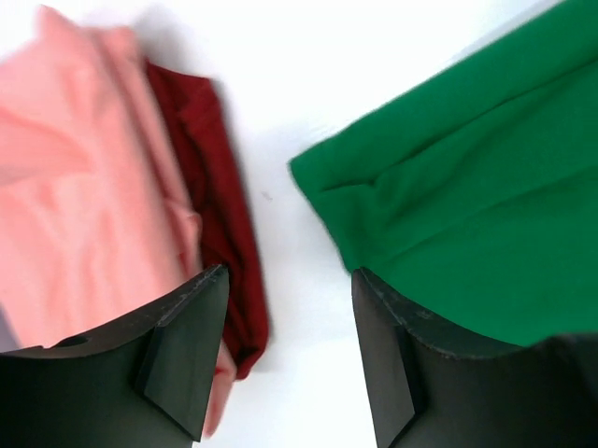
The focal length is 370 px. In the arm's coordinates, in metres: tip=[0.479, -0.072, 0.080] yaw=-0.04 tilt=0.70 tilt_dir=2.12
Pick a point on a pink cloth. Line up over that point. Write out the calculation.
Pink cloth: at (100, 226)
Going straight down, the gripper lands at: (326, 235)
Gap right in the picture ~ -0.131 m
Gap up in the picture ~ -0.002 m
Picture right, in the arm's axes = (cos(yaw), sin(yaw)) = (cos(-0.04), sin(-0.04)) = (0.999, -0.040)
Picture up, in the arm's axes = (-sin(yaw), cos(yaw)) = (0.040, 0.999)
Move = gap right * picture right + gap up * picture up = -0.131 * (0.999, -0.040) + (-0.002) * (0.040, 0.999) = (-0.131, 0.003) m
Goal = tip + move = (0.479, -0.072) + (-0.131, 0.003) = (0.348, -0.069) m
Length of the move = sqrt((-0.131)**2 + 0.003**2) = 0.131 m
Already lined up (within 0.02 m)? 0.131 >= 0.02, so no
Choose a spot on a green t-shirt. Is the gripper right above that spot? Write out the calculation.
Green t-shirt: at (458, 191)
Going straight down, the gripper lands at: (326, 235)
Gap right in the picture ~ 0.059 m
Gap up in the picture ~ 0.025 m
Picture right, in the arm's axes = (cos(yaw), sin(yaw)) = (cos(-0.04), sin(-0.04)) = (0.999, -0.040)
Picture up, in the arm's axes = (-sin(yaw), cos(yaw)) = (0.040, 0.999)
Move = gap right * picture right + gap up * picture up = 0.059 * (0.999, -0.040) + 0.025 * (0.040, 0.999) = (0.060, 0.023) m
Goal = tip + move = (0.479, -0.072) + (0.060, 0.023) = (0.539, -0.049) m
Length of the move = sqrt(0.060**2 + 0.023**2) = 0.064 m
Lined up (within 0.02 m)? 0.064 >= 0.02, so no
